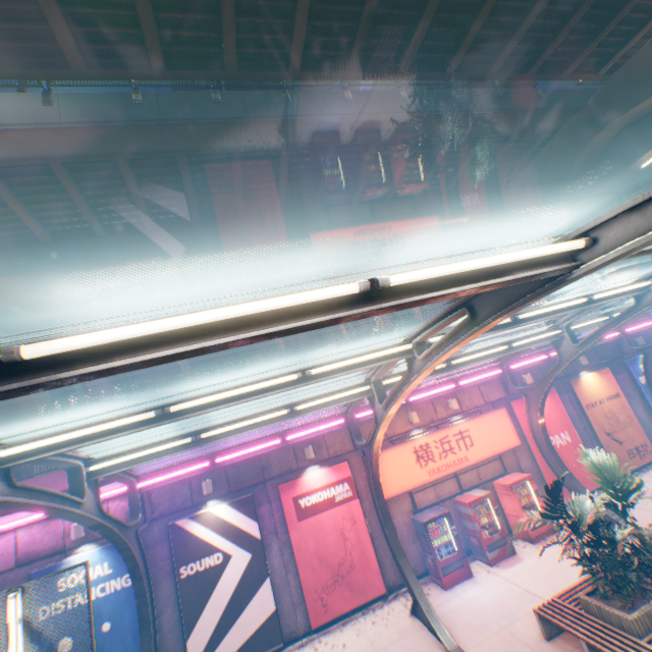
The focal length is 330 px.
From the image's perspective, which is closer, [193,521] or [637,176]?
[193,521]

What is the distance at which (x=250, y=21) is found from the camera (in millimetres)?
7949

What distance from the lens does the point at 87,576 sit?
659 centimetres

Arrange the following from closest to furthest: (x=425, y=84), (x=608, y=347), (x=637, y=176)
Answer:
(x=425, y=84), (x=608, y=347), (x=637, y=176)

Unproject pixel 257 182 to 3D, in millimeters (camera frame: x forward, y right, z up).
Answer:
(12992, -2741, 5704)

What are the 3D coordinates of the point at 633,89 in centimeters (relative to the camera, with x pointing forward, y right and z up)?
(1226, 1155, 891)

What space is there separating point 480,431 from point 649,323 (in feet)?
36.8

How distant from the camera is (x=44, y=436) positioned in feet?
15.9

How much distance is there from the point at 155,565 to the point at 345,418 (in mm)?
7426

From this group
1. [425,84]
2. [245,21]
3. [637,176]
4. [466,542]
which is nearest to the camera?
[245,21]

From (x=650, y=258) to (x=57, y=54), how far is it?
4971 centimetres

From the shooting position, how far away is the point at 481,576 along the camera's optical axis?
10617 millimetres

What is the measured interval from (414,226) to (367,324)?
2160cm

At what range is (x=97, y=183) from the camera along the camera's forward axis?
427 inches

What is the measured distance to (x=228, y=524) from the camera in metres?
10.7

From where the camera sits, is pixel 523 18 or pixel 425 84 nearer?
pixel 523 18

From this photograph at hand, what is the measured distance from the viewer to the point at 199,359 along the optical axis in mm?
32438

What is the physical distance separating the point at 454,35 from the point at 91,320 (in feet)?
62.8

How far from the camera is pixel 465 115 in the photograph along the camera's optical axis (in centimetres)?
1400

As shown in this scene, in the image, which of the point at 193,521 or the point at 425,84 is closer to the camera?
the point at 193,521

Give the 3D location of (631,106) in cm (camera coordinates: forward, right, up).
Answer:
(1242, 1163, 837)

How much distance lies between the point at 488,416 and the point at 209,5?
1594cm

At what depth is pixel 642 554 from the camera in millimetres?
7039
